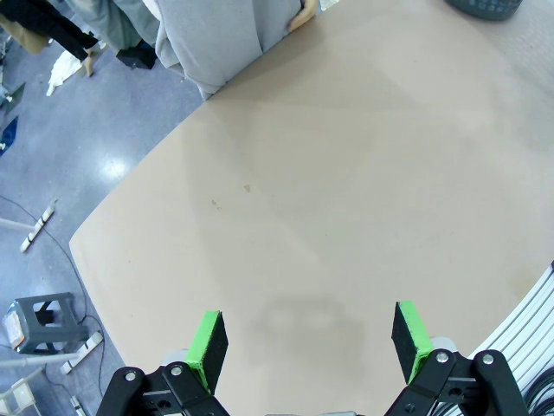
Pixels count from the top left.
Is it the spot at pixel (x=510, y=150) or the spot at pixel (x=54, y=206) that's farther from the camera? -> spot at pixel (x=54, y=206)
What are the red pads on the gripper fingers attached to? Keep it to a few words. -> The pads are green, on black fingers.
Camera-to-stool at (x=39, y=316) range? Report lengths in centimetres. Just the number. -> 138.6
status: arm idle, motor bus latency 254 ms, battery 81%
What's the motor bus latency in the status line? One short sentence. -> The motor bus latency is 254 ms.
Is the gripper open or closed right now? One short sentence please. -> The gripper is open.
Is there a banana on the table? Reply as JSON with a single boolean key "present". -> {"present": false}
